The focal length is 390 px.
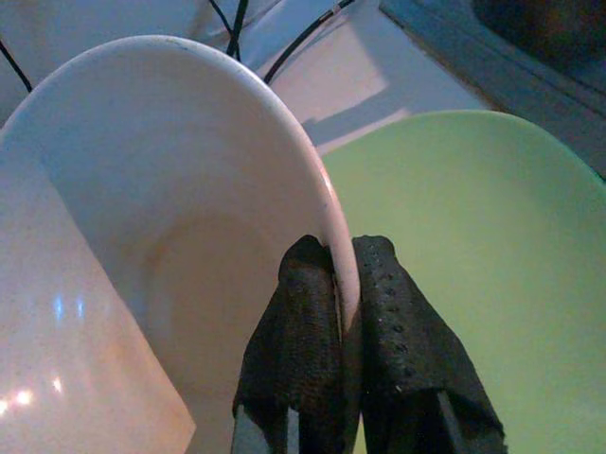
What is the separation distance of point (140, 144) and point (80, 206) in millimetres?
38

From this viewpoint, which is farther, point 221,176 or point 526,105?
point 526,105

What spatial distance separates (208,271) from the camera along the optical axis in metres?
0.146

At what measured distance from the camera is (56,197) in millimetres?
143

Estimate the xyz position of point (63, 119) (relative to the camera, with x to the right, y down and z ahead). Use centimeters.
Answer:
(-8.0, -3.6, 12.5)

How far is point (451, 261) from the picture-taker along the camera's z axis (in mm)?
147

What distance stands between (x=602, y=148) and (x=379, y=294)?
0.436 ft

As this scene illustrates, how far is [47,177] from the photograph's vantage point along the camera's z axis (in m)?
0.138

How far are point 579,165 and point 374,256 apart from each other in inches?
4.17

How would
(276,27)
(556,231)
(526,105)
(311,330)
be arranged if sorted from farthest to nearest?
(276,27) > (526,105) > (556,231) > (311,330)

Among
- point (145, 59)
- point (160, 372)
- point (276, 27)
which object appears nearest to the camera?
point (145, 59)

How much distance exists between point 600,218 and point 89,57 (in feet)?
0.536

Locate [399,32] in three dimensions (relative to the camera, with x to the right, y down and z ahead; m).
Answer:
(0.071, -0.149, 0.287)

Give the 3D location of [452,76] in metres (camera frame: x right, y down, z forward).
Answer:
(0.087, -0.091, 0.224)

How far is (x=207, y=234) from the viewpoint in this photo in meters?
0.145

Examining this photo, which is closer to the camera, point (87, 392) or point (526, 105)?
point (87, 392)

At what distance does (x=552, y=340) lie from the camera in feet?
0.371

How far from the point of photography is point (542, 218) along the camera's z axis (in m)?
0.133

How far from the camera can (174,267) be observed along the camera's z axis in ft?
0.502

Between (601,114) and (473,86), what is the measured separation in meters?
0.068

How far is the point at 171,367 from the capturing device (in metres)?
0.151

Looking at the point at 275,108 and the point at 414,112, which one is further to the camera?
the point at 414,112

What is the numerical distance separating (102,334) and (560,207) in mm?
179
